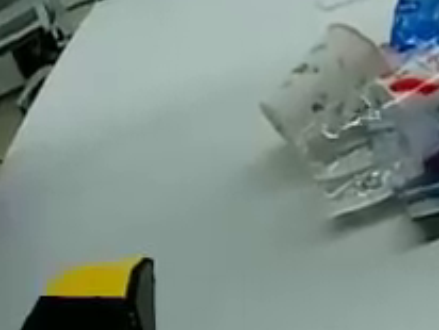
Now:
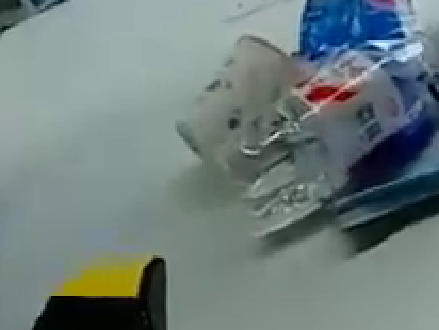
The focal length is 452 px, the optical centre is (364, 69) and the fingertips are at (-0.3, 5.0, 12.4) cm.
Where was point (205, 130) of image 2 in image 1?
[289, 112]
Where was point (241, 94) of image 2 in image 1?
[327, 80]
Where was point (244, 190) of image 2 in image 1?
[319, 171]
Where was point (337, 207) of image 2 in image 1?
[408, 197]
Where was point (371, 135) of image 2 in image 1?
out of view
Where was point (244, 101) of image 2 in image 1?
[329, 86]
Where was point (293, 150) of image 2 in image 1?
[372, 137]
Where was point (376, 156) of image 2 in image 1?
out of view
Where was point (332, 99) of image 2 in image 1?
[415, 91]
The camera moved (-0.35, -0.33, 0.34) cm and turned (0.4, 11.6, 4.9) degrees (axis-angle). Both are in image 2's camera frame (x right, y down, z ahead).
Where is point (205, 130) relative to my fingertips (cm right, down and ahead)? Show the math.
Match in image 1: (289, 112)
Lens distortion: too large to triangulate
Estimated depth ≈ 27.1 cm
Right of the camera ≈ -10.0 cm
Down from the camera ≈ 3.9 cm
Offset = (right, down, depth) - fingertips = (-10.0, 3.9, 27.1) - (-0.3, 5.0, 12.4) = (-9.7, -1.1, 14.7) cm
Between the fingers? no
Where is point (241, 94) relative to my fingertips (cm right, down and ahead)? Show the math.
Match in image 1: (327, 80)
Lens distortion: small
Without the rotation = (327, 80) rotated by (-0.4, -11.6, -4.9) degrees = (233, 91)
Shift in x = 233 - 241 = -8 px, too small to triangulate
Estimated depth ≈ 28.5 cm
Right of the camera = (x - centre x) × depth / focal length = (241 - 364) × 28.5 / 452 = -7.8 cm
Down from the camera = (y - centre y) × depth / focal length = (94 - 69) × 28.5 / 452 = 1.6 cm
Offset = (right, down, depth) - fingertips = (-7.8, 1.6, 28.5) - (-0.3, 5.0, 12.4) = (-7.5, -3.4, 16.1) cm
Between the fingers? no
